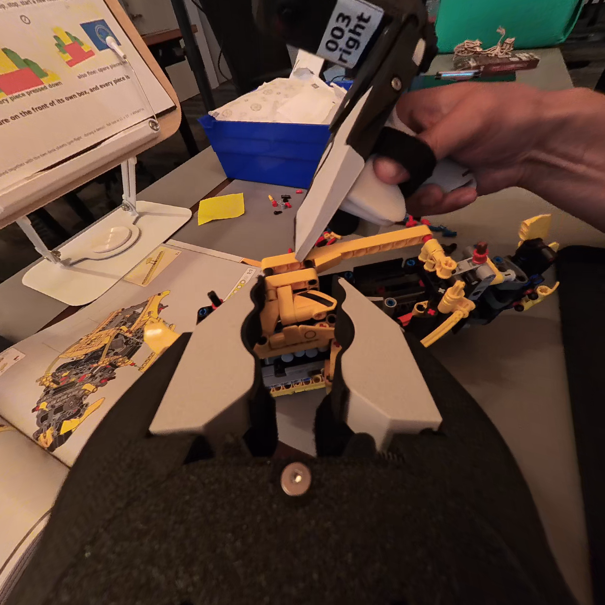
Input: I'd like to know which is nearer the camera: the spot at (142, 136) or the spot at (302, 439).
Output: the spot at (302, 439)
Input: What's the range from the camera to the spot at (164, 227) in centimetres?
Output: 41.6 centimetres
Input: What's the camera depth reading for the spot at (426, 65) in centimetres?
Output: 18.0 centimetres
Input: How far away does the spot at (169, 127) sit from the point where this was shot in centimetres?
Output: 34.4 centimetres
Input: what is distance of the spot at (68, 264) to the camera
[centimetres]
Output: 37.5 centimetres
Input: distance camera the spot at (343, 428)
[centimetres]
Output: 19.4 centimetres
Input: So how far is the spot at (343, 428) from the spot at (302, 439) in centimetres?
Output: 3.3 centimetres
